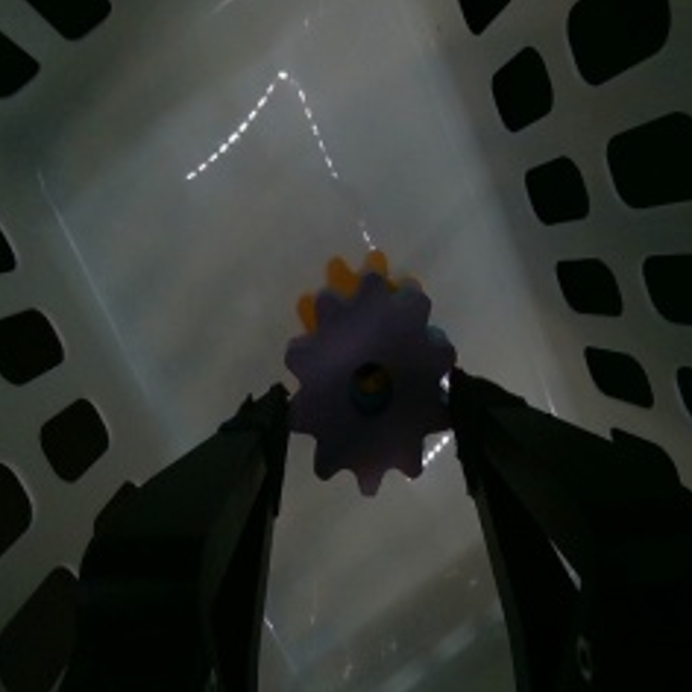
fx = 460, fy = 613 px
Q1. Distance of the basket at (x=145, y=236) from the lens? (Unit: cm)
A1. The camera is 17.8 centimeters from the basket at (x=145, y=236).

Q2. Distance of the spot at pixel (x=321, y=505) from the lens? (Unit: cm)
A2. The camera is 19.5 centimeters from the spot at pixel (x=321, y=505).

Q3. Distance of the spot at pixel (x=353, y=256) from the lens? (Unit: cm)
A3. The camera is 18.2 centimeters from the spot at pixel (x=353, y=256).

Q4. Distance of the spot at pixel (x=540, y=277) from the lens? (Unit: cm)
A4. The camera is 17.2 centimeters from the spot at pixel (x=540, y=277).

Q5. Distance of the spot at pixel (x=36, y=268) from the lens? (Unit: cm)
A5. The camera is 15.7 centimeters from the spot at pixel (x=36, y=268).

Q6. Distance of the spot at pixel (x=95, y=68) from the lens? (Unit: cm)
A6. The camera is 15.4 centimeters from the spot at pixel (x=95, y=68).

